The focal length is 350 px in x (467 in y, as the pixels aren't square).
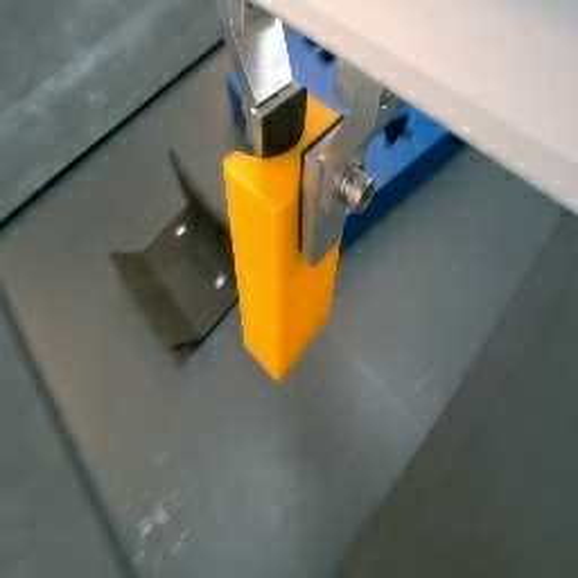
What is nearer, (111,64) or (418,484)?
(418,484)

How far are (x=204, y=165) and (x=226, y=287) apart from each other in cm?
15.0

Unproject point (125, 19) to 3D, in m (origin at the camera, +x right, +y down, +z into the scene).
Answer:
(-0.222, -0.286, 0.494)

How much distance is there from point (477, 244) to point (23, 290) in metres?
0.530

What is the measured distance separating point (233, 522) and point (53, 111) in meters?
0.452

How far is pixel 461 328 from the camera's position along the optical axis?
0.355m

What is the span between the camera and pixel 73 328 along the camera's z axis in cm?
39.5

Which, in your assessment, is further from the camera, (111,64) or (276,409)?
(111,64)

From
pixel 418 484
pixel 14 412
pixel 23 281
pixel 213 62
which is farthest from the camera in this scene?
pixel 213 62

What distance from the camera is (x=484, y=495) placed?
0.818 feet

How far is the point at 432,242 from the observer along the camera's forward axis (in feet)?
1.292

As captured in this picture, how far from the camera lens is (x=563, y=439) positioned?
0.241 m

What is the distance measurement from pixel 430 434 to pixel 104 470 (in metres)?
0.306

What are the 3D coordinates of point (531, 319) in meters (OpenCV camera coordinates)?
(0.232, 0.021, 0.325)

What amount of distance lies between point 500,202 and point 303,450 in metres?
0.309

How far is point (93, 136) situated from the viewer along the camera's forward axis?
1.595 feet

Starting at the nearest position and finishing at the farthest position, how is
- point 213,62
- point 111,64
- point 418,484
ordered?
1. point 418,484
2. point 111,64
3. point 213,62

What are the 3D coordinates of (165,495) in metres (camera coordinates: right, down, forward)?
(-0.108, 0.143, 0.323)

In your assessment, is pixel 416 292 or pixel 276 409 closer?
pixel 276 409

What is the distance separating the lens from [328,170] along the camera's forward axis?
11.9 centimetres

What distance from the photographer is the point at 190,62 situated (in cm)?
53.3

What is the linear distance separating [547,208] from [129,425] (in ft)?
1.597

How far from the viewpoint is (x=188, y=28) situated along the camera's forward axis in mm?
528
